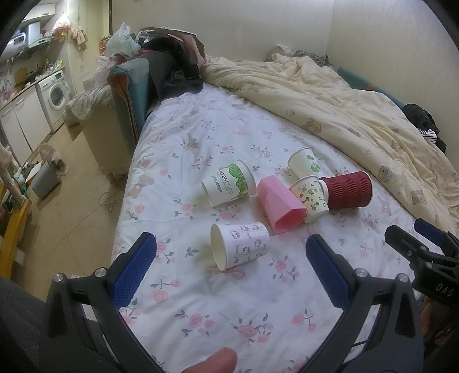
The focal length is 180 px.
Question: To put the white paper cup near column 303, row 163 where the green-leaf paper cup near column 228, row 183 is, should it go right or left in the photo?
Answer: Left.

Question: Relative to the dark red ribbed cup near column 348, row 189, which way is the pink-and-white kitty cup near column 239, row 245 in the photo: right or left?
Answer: Left.

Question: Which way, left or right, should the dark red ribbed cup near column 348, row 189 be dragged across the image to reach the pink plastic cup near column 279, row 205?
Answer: Left.

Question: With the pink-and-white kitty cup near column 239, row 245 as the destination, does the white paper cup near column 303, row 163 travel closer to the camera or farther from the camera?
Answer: Closer.

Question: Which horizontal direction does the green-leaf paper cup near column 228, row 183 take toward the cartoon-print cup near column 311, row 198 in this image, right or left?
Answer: Right.

